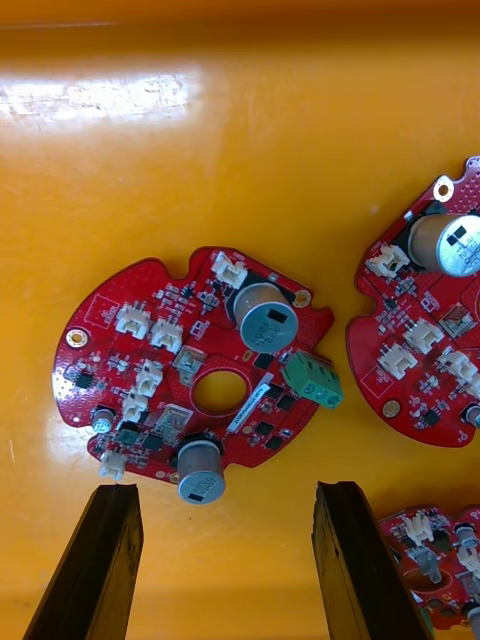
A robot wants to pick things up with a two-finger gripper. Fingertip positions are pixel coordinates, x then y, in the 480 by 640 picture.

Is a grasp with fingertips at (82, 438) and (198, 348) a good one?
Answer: No

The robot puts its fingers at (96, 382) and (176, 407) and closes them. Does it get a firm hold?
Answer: Yes

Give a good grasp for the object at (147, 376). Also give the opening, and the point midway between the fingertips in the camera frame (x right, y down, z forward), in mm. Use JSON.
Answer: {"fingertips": [[98, 376], [173, 409]], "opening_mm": 27, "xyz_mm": [-30, 27, 128]}

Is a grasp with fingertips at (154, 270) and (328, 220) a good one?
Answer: No

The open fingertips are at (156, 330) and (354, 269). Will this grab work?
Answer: Yes

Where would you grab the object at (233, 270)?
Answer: [[176, 326], [336, 278]]

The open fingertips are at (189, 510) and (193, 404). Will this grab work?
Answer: Yes

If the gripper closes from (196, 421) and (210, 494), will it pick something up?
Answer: Yes

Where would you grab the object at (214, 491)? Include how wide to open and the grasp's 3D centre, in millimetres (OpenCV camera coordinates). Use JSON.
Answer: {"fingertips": [[146, 467], [251, 454]], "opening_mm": 38, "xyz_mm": [-11, 54, 142]}

